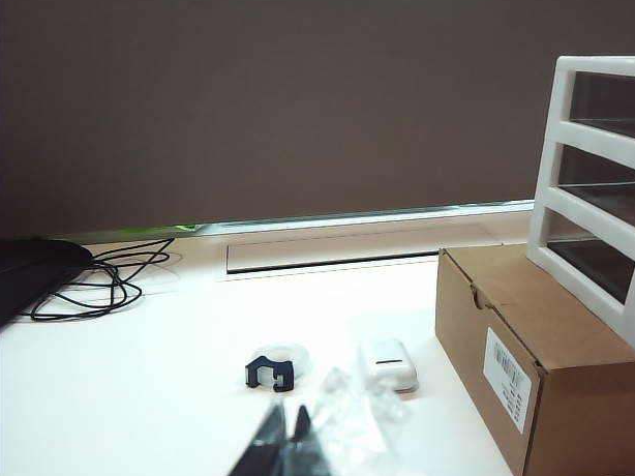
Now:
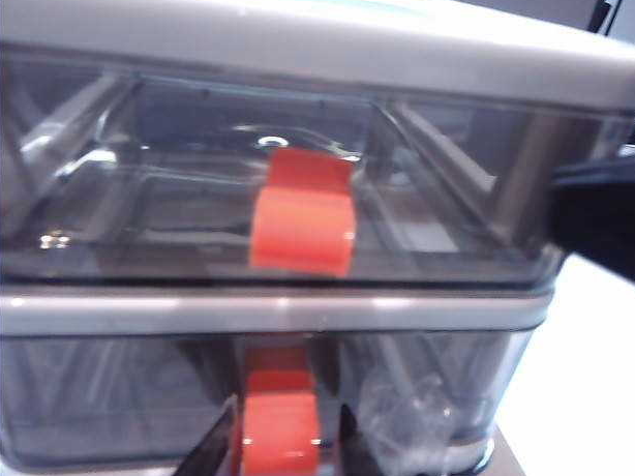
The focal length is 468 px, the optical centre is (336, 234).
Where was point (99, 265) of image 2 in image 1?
out of view
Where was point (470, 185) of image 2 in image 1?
out of view
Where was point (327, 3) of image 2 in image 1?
out of view
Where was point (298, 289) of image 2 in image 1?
out of view
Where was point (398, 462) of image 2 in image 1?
out of view
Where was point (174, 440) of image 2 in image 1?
out of view
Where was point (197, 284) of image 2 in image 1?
out of view
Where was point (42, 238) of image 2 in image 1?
out of view
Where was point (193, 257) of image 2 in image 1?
out of view
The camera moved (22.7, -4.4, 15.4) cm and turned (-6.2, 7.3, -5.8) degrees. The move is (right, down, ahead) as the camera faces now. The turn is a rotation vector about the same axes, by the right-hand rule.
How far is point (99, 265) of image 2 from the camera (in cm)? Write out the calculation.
Match in image 1: out of view, so can't triangulate
Depth ~ 8.8 cm
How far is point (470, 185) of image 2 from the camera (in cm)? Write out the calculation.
Match in image 1: out of view, so can't triangulate
Depth ~ 9.5 cm
